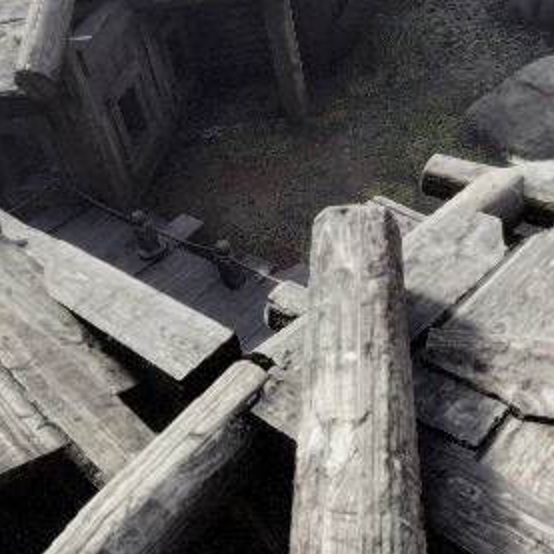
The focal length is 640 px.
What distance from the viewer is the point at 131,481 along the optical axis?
2.51 meters

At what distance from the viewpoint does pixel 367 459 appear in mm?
2108

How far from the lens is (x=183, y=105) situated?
12438 mm

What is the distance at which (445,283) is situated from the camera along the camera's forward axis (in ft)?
10.9

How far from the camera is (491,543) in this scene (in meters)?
2.24

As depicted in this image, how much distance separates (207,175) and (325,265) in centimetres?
837

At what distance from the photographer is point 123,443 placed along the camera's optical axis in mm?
2910

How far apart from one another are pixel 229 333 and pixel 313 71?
10.7 metres

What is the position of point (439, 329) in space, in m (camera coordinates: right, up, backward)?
(0.73, -0.24, -3.02)

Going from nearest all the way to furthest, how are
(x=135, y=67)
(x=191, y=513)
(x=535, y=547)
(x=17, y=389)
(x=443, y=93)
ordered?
(x=535, y=547)
(x=191, y=513)
(x=17, y=389)
(x=135, y=67)
(x=443, y=93)

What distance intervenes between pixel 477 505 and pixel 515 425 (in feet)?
1.31

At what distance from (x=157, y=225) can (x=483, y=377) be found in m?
7.54

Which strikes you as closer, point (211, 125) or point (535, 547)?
point (535, 547)

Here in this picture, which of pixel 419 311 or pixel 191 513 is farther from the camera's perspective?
pixel 419 311

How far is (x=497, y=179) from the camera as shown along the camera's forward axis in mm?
4293

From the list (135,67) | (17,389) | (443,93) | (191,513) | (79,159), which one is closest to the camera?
(191,513)

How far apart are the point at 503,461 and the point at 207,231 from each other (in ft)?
25.2

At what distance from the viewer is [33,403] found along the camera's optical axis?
2929 millimetres

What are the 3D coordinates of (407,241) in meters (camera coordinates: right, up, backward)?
(0.74, 0.21, -3.80)

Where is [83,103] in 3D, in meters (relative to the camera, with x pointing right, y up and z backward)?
(-2.79, 2.48, -8.89)

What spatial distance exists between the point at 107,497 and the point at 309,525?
909 mm

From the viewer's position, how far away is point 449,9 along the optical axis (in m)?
13.8

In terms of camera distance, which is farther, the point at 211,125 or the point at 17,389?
the point at 211,125
